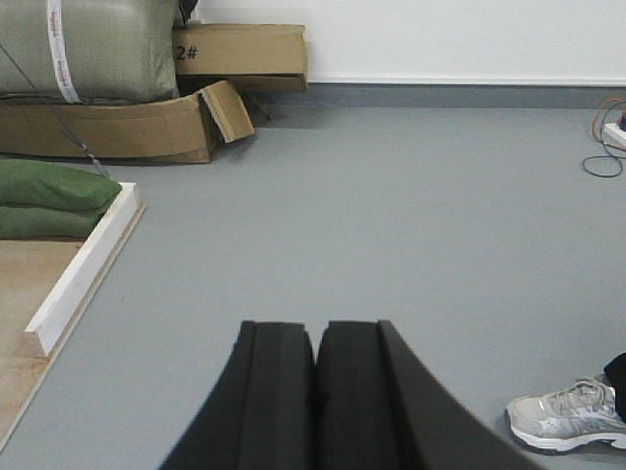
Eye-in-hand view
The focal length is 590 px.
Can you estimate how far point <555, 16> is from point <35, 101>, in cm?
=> 191.6 centimetres
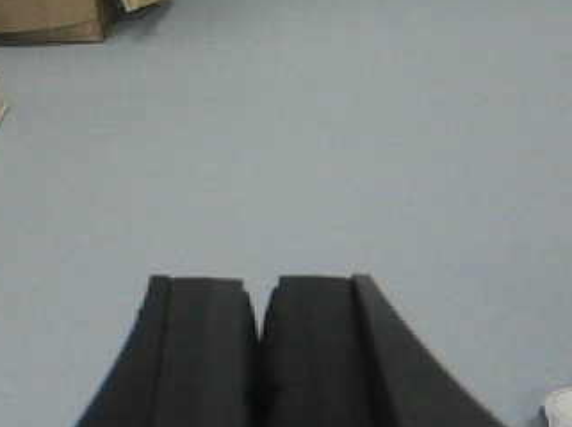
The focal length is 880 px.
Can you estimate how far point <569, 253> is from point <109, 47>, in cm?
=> 115.3 centimetres
